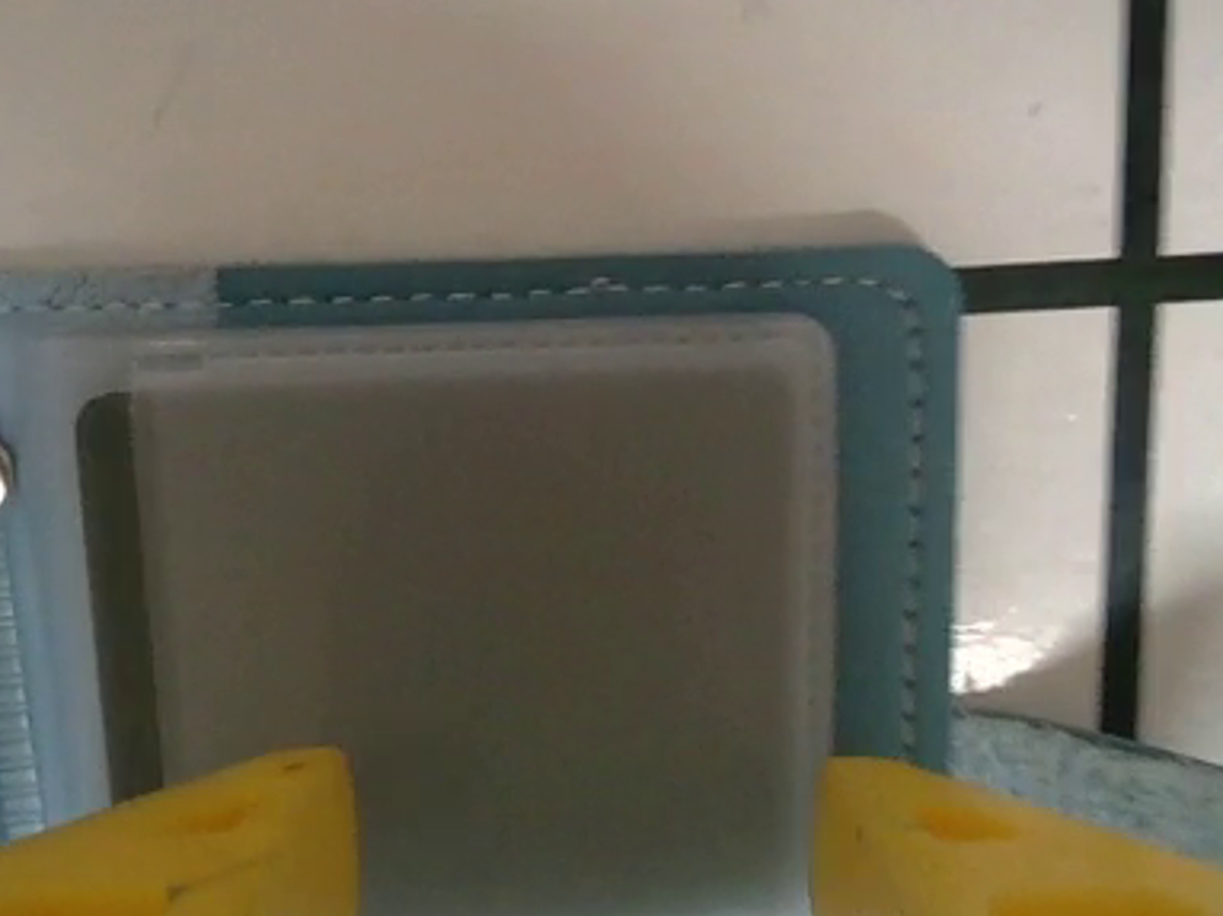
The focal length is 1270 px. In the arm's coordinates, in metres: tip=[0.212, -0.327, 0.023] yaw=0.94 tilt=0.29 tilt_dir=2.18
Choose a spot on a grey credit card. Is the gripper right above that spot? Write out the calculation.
Grey credit card: at (477, 576)
Where the gripper would land: (570, 742)
Offset right in the picture ≈ -0.007 m
Offset up in the picture ≈ 0.015 m
Picture right, in the arm's axes = (cos(yaw), sin(yaw)) = (cos(0.94), sin(0.94)) = (0.590, 0.808)
Picture up, in the arm's axes = (-sin(yaw), cos(yaw)) = (-0.808, 0.590)
Move = offset right × picture right + offset up × picture up = -0.007 × (0.590, 0.808) + 0.015 × (-0.808, 0.590) = (-0.016, 0.003) m
Target = tip + move = (0.212, -0.327) + (-0.016, 0.003) = (0.196, -0.324) m
Distance to move = √((-0.016)² + 0.003²) = 0.016 m
Lined up (within 0.02 m)? 0.016 < 0.02, so yes
